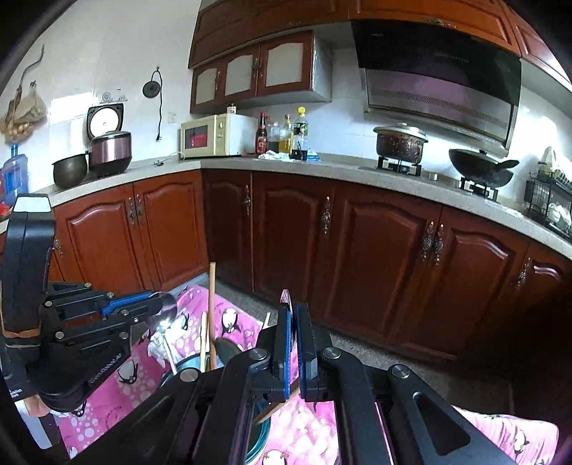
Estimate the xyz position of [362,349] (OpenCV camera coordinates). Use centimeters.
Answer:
(36.8, 47.2, 98.1)

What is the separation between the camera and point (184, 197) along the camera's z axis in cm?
110.4

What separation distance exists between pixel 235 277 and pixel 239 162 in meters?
0.669

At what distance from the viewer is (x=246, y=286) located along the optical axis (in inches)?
50.43

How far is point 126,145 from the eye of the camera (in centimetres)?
77.6

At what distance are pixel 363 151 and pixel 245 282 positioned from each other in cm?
105.5

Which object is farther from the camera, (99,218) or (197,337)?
(99,218)

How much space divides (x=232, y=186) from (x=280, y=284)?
22.01 inches

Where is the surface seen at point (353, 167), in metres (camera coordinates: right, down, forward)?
(0.244, -0.325, 0.762)

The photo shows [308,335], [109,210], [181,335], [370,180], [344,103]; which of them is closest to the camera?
[308,335]

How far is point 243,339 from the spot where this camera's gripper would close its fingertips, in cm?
24.7

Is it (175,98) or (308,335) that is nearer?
(308,335)

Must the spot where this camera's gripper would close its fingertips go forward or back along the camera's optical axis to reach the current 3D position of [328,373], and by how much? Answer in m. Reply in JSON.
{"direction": "back", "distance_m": 0.055}

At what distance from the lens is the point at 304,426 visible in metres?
0.235

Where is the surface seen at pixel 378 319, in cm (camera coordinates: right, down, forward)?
(39.7, 29.0, 88.5)

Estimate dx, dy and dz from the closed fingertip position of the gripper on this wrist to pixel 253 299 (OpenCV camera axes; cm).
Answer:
(-20.8, 23.3, 116.3)

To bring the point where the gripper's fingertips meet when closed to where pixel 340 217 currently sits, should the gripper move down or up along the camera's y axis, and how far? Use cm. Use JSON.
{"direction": "up", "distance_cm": 17.7}

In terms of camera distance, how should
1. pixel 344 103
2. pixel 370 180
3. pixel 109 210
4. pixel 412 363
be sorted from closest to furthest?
pixel 370 180 → pixel 109 210 → pixel 412 363 → pixel 344 103

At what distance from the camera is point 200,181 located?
1.162 meters

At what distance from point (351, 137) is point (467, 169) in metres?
0.727

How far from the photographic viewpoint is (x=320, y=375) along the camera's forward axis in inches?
2.89

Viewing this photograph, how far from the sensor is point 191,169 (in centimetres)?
107.7

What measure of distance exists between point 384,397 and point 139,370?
0.393m

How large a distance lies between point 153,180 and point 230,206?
43.6cm

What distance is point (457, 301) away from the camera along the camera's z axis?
2.144ft

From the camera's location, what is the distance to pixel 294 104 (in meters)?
1.259

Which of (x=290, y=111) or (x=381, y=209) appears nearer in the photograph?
(x=381, y=209)
